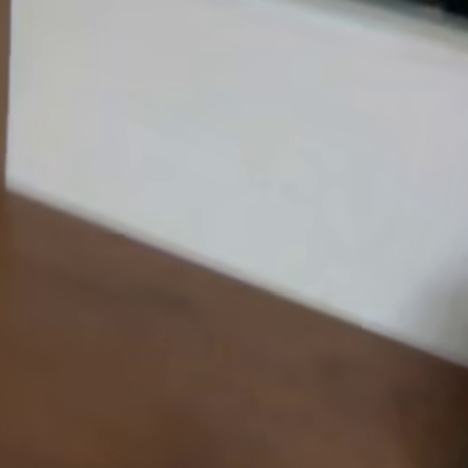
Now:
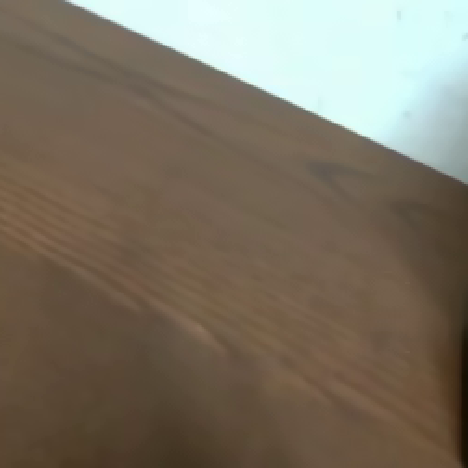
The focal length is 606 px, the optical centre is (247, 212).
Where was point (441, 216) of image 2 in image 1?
[434, 400]
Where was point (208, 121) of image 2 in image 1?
[233, 332]
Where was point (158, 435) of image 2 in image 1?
out of view
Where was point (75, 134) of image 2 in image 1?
[126, 361]
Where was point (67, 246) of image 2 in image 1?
[125, 467]
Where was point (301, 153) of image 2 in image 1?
[311, 352]
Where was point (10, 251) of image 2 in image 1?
out of view
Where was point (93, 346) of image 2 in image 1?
out of view
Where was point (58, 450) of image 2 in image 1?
out of view
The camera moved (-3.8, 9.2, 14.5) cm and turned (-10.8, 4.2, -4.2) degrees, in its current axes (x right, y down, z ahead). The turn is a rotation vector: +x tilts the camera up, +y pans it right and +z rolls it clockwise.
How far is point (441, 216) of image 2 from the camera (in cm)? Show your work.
Match in image 1: (434, 400)
Lens distortion: small
Without the rotation = (434, 400) rotated by (10.8, -4.2, 4.2) degrees = (371, 289)
Shift in y = 289 - 216 = 73 px
Pixels from centre = 289 - 212 = 77 px
Depth = (focal length × move down - pixels from centre × move ahead) / shift = (606 × 9.2 - 77 × 14.5) / 73 = (5575.2 - 1116.5) / 73 = 4458.7 / 73 = 61.1 cm
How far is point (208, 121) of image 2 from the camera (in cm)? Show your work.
Match in image 1: (233, 332)
Lens distortion: small
Without the rotation = (233, 332) rotated by (10.8, -4.2, 4.2) degrees = (185, 214)
Shift in y = 214 - 121 = 93 px
Pixels from centre = 214 - 212 = 2 px
Depth = (focal length × move down - pixels from centre × move ahead) / shift = (606 × 9.2 - 2 × 14.5) / 93 = (5575.2 - 29) / 93 = 5546.2 / 93 = 59.6 cm
